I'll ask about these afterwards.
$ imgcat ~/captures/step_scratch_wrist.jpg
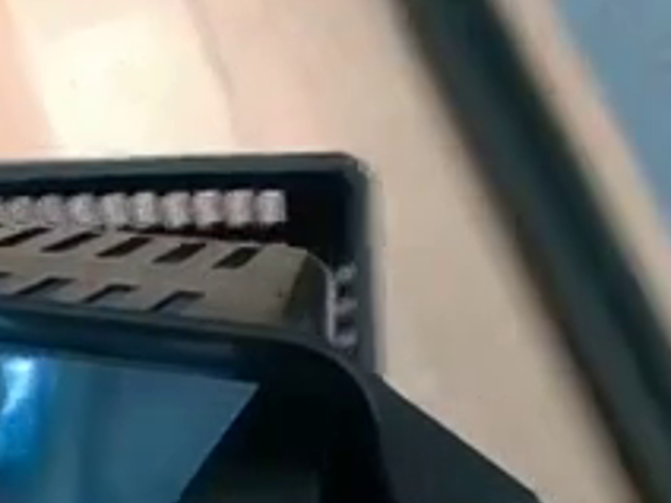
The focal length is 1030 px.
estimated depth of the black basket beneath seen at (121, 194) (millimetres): 201
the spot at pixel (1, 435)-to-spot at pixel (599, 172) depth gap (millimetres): 105
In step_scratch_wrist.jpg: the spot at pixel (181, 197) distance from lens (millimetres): 199
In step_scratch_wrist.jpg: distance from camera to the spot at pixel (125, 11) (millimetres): 284
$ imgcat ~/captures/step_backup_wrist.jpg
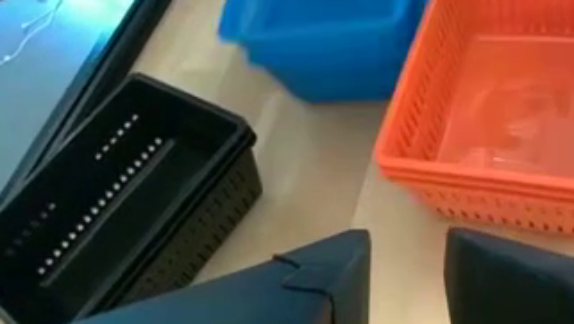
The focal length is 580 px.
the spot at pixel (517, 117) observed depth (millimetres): 332
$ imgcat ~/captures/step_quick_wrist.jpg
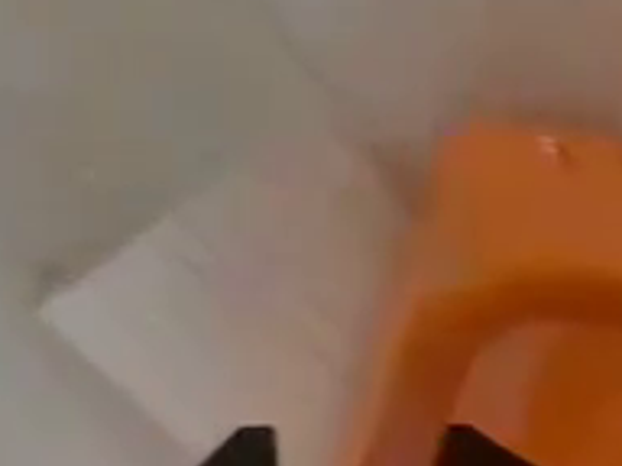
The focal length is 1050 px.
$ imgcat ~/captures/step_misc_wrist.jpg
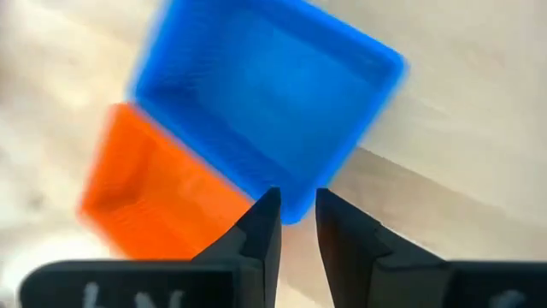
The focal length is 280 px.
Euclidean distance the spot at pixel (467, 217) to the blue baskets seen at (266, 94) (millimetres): 172
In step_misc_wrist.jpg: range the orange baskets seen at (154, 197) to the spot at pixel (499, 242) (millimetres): 286
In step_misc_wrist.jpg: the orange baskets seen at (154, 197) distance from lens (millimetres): 274
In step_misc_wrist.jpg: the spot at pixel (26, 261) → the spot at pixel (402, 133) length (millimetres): 566
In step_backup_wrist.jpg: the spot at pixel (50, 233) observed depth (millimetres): 376
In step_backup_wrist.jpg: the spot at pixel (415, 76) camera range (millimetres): 306
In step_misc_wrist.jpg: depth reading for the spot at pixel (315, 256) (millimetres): 238
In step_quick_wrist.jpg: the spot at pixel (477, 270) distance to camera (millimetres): 88
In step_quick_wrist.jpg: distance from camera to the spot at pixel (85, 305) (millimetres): 129
